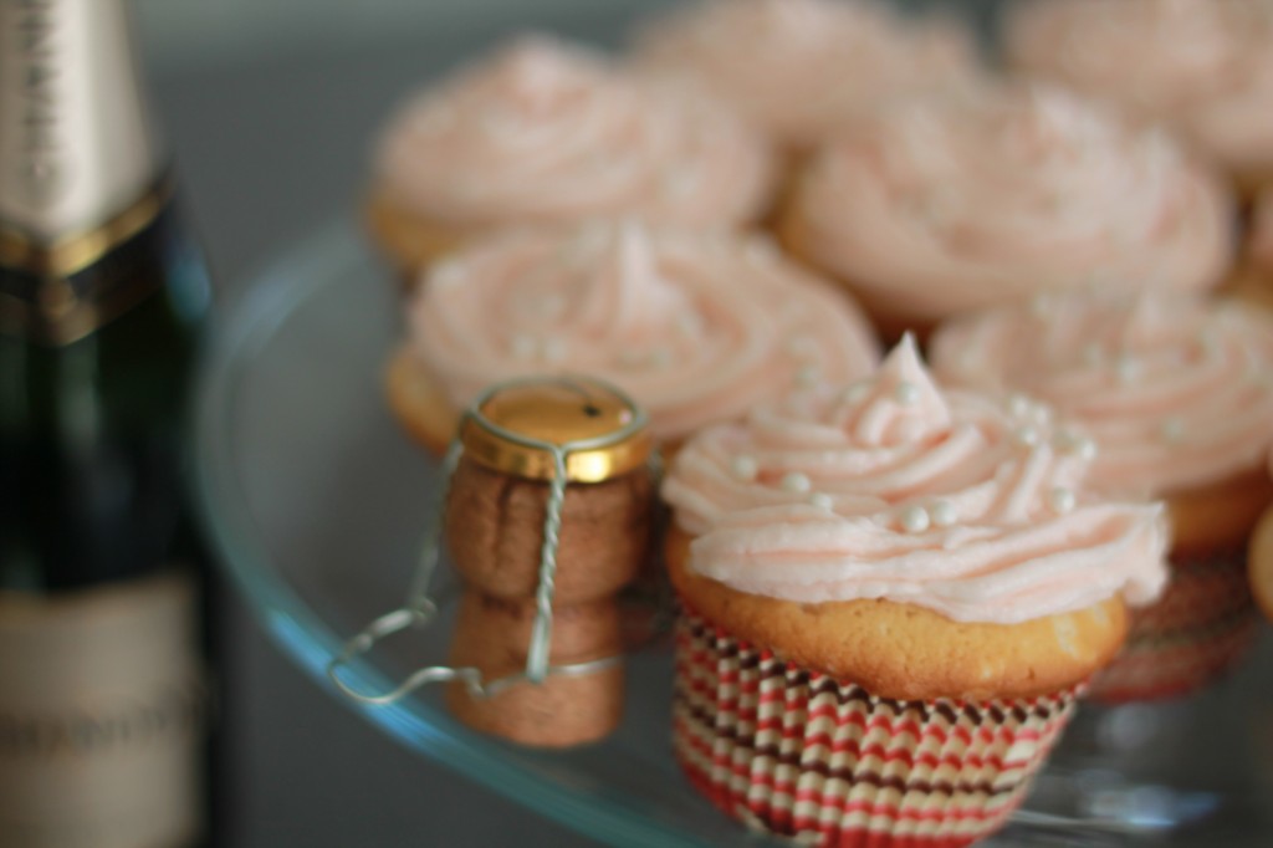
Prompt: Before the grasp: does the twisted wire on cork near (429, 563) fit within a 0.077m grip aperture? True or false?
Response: true

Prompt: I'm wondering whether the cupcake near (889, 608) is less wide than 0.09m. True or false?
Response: true

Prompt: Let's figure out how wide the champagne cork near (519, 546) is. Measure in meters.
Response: 0.028m

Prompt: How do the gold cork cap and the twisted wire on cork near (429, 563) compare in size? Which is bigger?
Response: the twisted wire on cork

